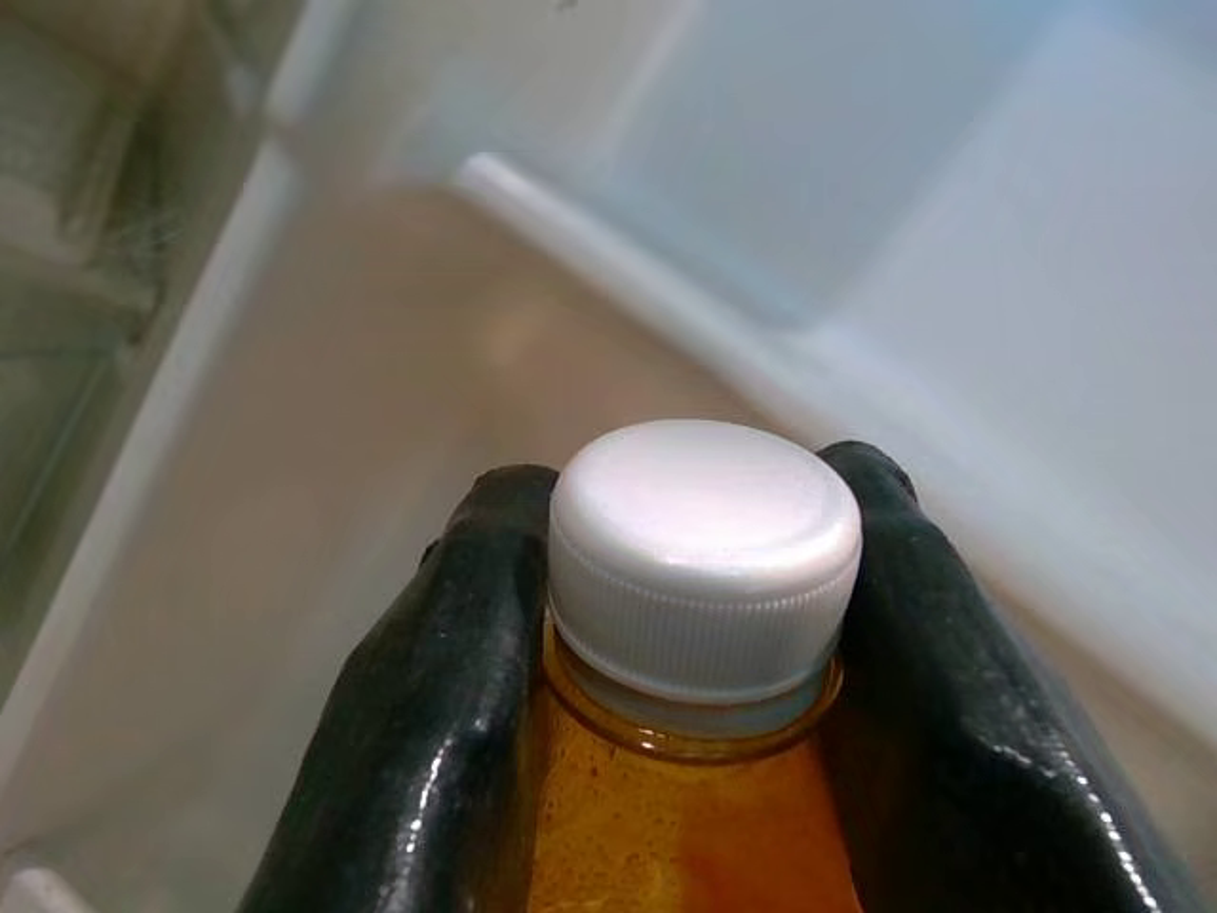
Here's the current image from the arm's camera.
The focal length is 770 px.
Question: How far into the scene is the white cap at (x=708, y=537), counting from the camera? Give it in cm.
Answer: I'd estimate 6.4 cm.

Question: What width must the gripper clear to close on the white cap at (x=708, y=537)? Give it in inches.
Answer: That'd be about 1.0 in.

